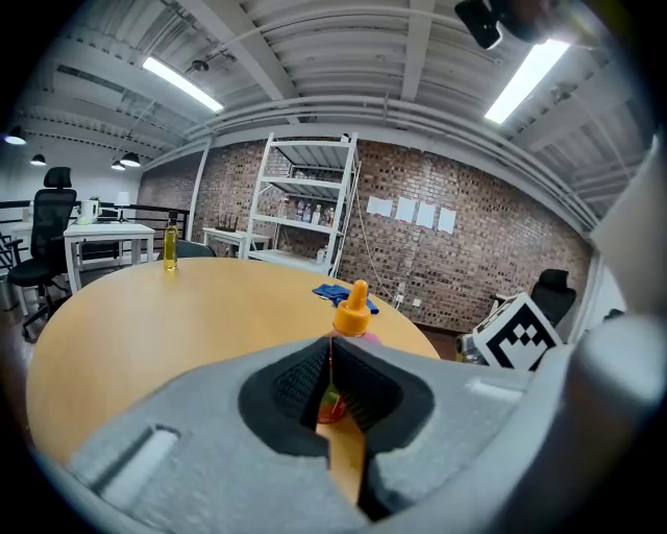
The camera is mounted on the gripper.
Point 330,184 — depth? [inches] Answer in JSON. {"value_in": 53.4}
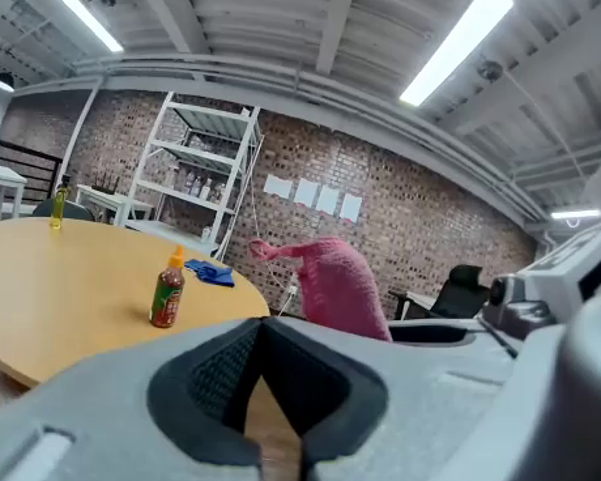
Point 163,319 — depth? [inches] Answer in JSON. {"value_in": 12.4}
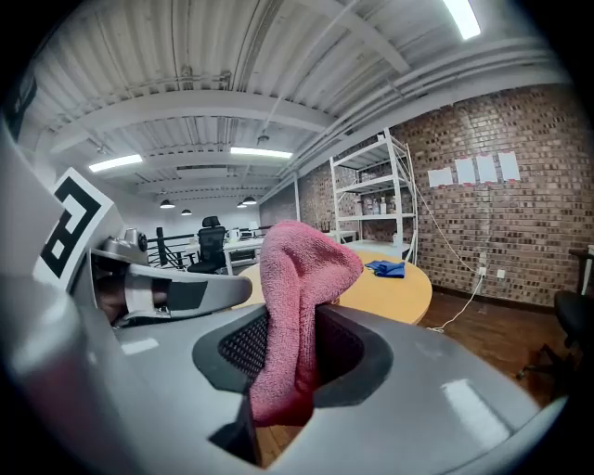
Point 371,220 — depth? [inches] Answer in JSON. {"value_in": 85.5}
